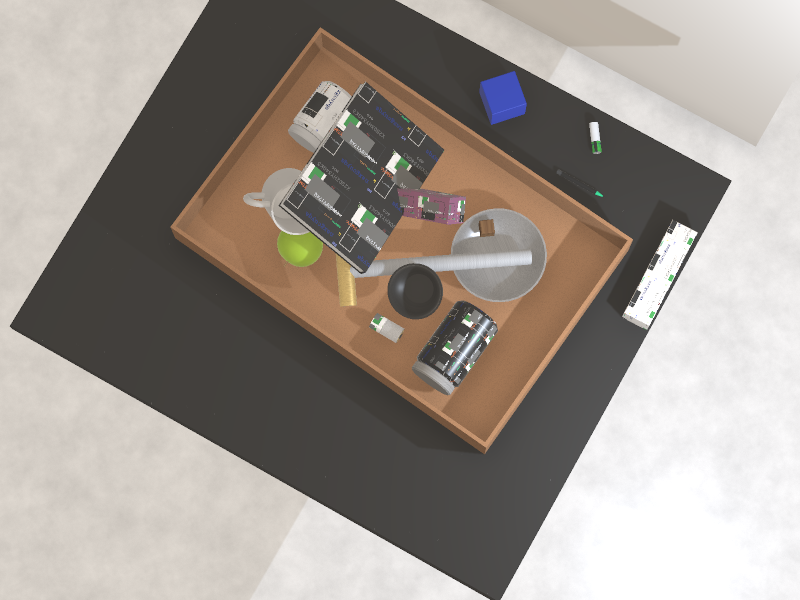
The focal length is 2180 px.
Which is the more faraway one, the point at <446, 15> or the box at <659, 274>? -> the point at <446, 15>
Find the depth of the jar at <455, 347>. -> 3.35 metres
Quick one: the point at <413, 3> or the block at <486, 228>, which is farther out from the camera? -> the point at <413, 3>
